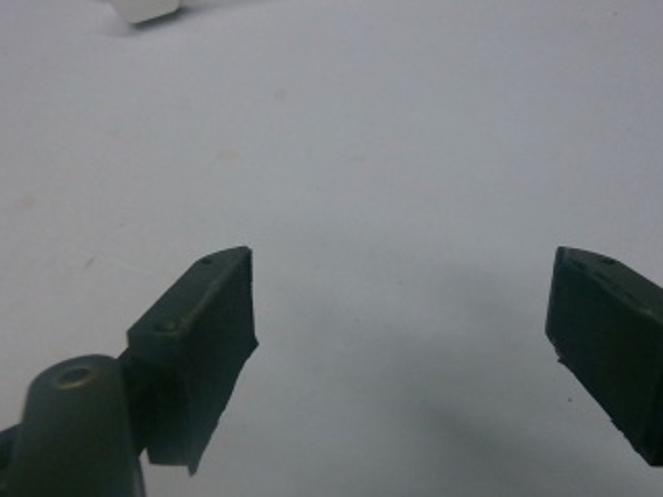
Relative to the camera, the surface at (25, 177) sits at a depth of 8.3in.
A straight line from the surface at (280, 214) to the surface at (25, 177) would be 4.9in long.
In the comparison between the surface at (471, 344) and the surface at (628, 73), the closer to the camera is the surface at (471, 344).
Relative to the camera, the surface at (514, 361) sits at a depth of 5.4in.
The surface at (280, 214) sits 7.0in from the camera.
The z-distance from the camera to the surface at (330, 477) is 5.0in.
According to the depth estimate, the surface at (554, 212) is 6.4in from the camera.
